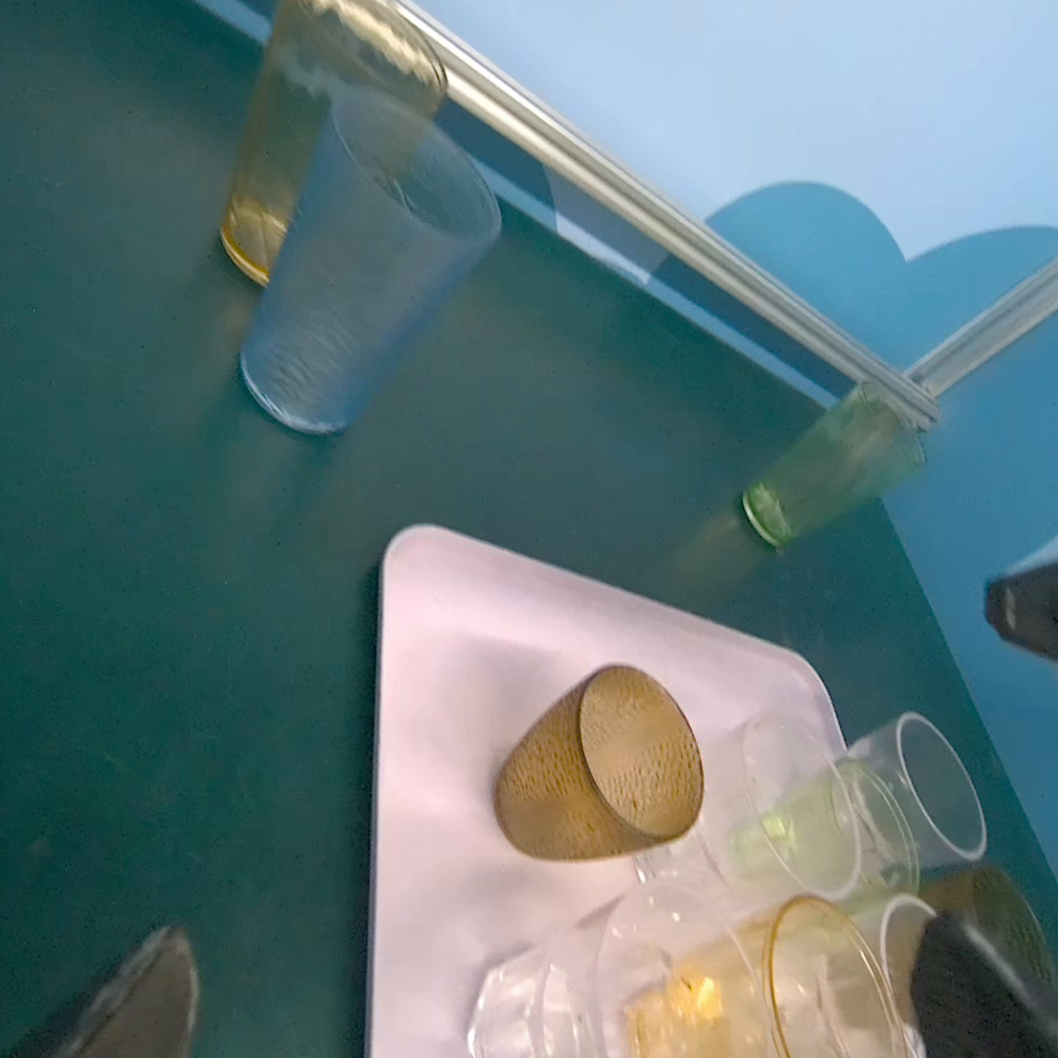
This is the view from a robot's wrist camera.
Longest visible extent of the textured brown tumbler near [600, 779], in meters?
Somewhere around 0.090 meters.
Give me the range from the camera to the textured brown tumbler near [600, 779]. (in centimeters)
It's roughly 27.8 centimeters from the lens.
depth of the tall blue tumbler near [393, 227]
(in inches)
11.4 inches, roughly.
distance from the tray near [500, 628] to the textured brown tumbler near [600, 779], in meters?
Close to 0.122 meters.
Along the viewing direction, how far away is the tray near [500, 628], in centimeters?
That's 38.4 centimeters.
